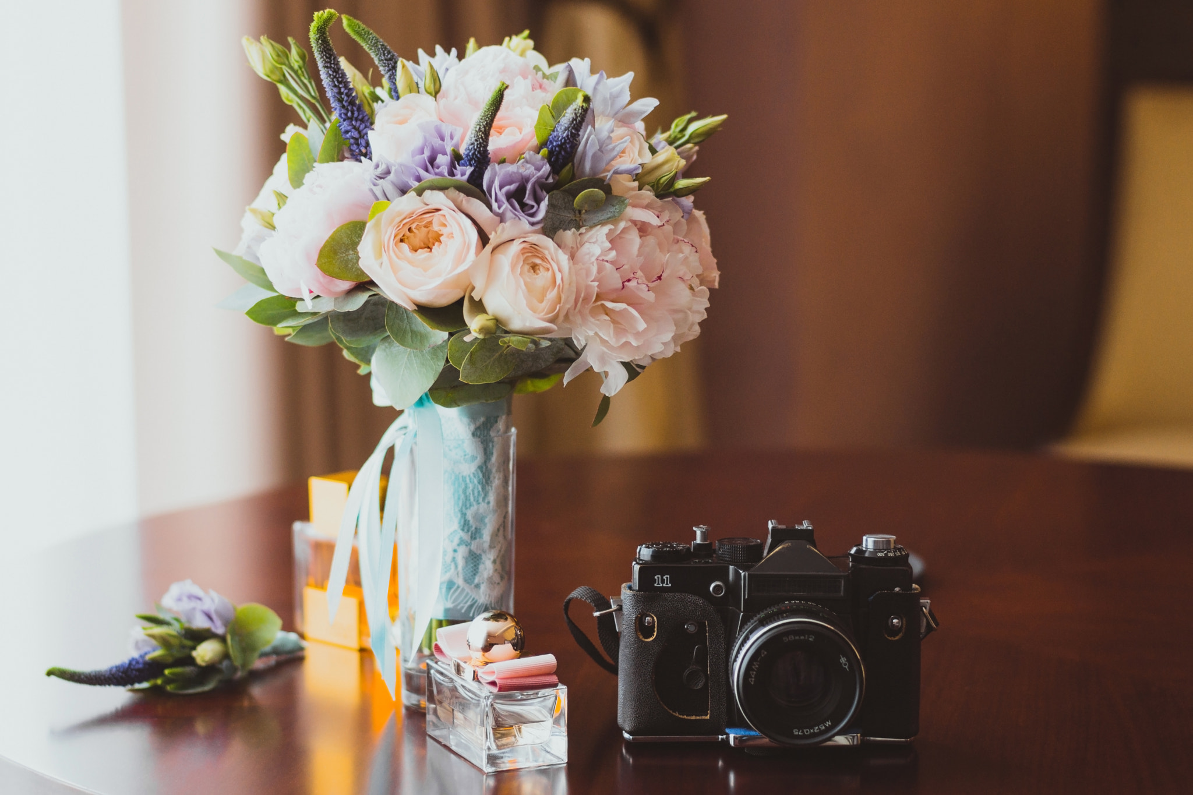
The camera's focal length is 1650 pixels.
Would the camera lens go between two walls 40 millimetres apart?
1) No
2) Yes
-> 1
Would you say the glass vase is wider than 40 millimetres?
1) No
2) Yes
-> 2
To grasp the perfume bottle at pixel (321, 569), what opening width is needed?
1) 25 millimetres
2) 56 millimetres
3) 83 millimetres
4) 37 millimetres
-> 2
